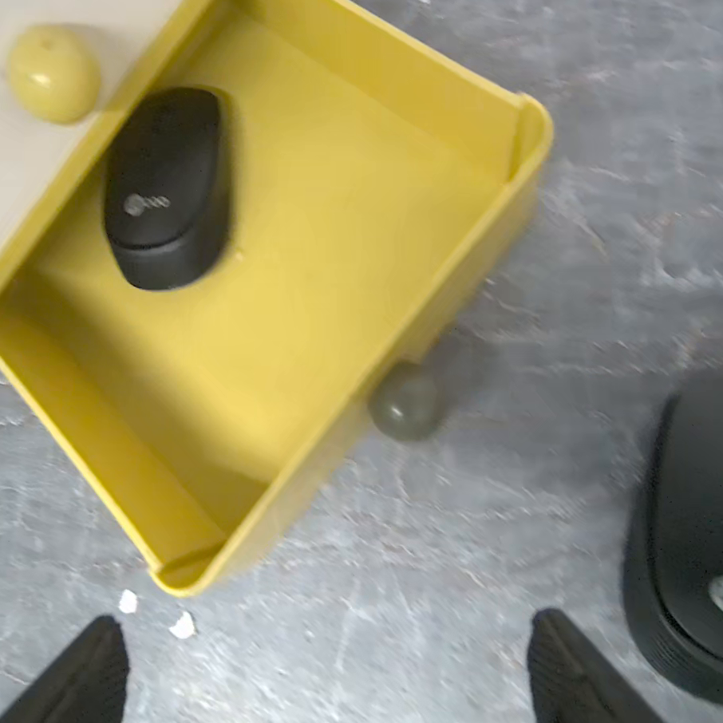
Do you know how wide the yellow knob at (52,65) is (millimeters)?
27

